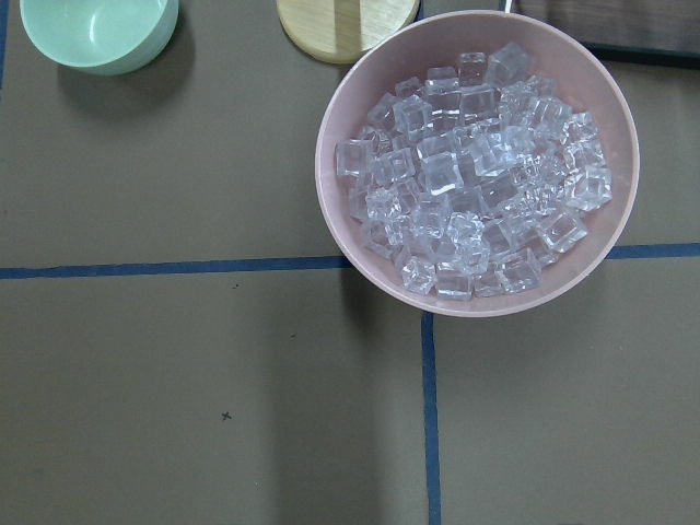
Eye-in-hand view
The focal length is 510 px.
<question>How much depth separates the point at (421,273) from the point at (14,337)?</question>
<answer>0.093 m</answer>
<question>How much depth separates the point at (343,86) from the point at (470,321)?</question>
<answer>0.063 m</answer>
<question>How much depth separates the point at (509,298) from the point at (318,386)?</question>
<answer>0.071 m</answer>
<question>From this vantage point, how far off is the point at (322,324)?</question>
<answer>0.417 m</answer>
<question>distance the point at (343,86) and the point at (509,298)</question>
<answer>0.180 m</answer>
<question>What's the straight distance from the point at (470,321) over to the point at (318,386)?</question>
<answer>0.133 m</answer>
